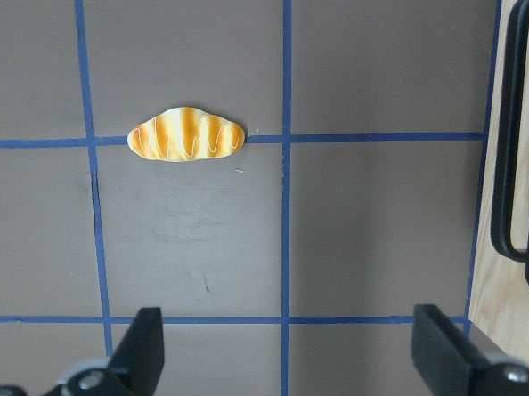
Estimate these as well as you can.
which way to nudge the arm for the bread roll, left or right left
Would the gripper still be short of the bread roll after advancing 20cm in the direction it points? yes
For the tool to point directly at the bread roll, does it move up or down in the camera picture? up
